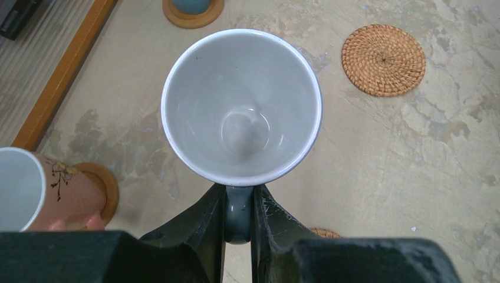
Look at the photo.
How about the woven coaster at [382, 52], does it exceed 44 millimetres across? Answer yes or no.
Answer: Yes.
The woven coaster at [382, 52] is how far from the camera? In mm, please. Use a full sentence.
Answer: The camera's distance to the woven coaster at [382, 52] comes out to 331 millimetres.
